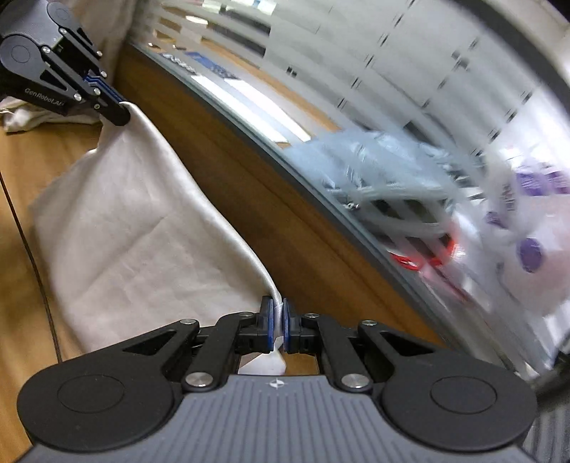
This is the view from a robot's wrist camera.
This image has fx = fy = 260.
Prompt: If I'm looking through this camera, how far away is the spot at (377, 113) in centimeters?
Response: 16.1 cm

Prompt: If I'm looking through this camera, how far away is the spot at (400, 123) in centimeters?
Response: 15.5 cm

Prompt: If I'm looking through this camera, how far away is the spot at (66, 313) in centimeters?
Response: 16.6 cm

Prompt: If I'm looking through this camera, how far away is the spot at (503, 234) in centimeters?
Response: 14.2 cm

Prompt: If I'm looking through this camera, how far away is the spot at (381, 200) in centimeters?
Response: 19.0 cm

Prompt: If I'm looking through this camera, how far away is the spot at (492, 299) in centimeters?
Response: 16.6 cm

Prompt: What is the distance between the camera and the spot at (359, 184) in centimeters?
Response: 19.4 cm

